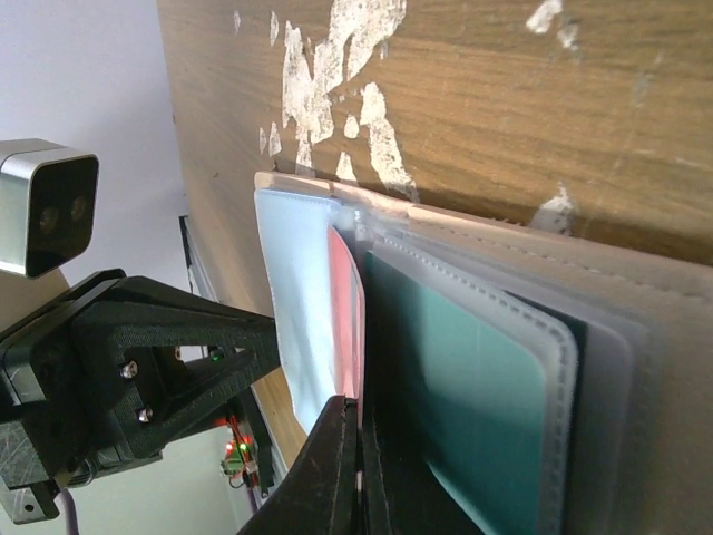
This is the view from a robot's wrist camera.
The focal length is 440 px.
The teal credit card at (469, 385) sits 1.2 in from the gripper's fingertips.
